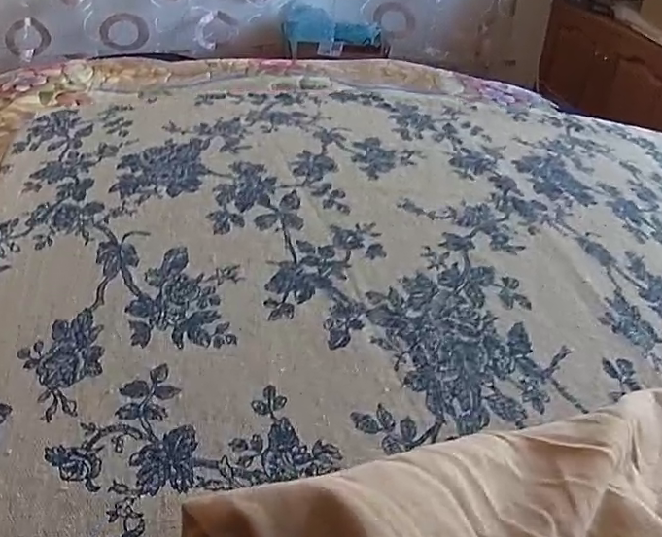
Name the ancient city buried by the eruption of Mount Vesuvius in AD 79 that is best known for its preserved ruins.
Pompeii
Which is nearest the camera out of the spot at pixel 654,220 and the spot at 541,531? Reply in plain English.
Of the spot at pixel 654,220 and the spot at 541,531, nearest the camera position is the spot at 541,531.
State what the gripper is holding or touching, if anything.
No gripper is visible, so can't tell
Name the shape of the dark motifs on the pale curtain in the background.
Rings
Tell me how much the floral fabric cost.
Can't tell from the photo
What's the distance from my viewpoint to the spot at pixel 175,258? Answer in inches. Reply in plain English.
The scene depth at the spot at pixel 175,258 is 9.2 in.
